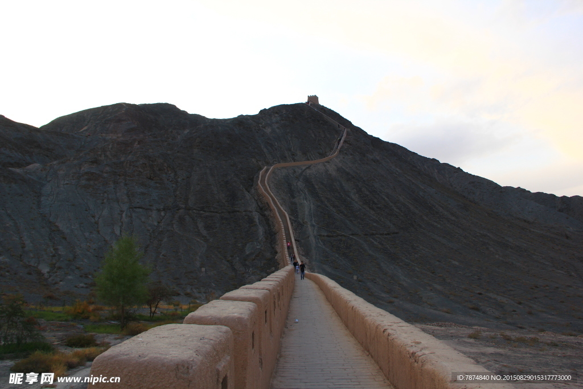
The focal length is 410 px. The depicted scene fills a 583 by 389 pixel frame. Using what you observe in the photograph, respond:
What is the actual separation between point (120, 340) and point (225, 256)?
17.4 meters

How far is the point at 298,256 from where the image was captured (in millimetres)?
32781

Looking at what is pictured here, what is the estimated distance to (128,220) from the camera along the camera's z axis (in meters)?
36.9

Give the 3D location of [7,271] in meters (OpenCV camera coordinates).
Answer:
(-17.60, 4.76, 25.22)

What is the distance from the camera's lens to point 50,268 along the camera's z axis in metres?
27.2

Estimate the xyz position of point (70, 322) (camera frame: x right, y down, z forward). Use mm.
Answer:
(-9870, 5716, 18188)

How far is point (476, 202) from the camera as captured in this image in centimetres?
6588

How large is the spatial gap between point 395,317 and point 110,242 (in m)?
31.1

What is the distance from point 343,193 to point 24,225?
1270 inches

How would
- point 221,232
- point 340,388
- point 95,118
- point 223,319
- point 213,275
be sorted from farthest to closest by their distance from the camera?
point 95,118 > point 221,232 > point 213,275 > point 340,388 > point 223,319

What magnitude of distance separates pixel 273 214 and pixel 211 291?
14.0 meters

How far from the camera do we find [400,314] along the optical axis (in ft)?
73.3

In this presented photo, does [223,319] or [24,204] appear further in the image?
[24,204]

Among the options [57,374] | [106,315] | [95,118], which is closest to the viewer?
[57,374]

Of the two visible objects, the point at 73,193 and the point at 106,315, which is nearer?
the point at 106,315

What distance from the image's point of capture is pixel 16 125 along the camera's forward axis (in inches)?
2052

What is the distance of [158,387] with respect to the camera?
6.89ft

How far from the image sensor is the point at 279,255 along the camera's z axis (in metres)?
33.7

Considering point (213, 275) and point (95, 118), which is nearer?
point (213, 275)

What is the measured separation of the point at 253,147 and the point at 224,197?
51.0ft

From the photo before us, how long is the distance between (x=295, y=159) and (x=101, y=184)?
27560 millimetres

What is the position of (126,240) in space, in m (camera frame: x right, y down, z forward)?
(-9.74, 2.68, 24.00)

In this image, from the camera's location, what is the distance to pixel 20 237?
3003cm
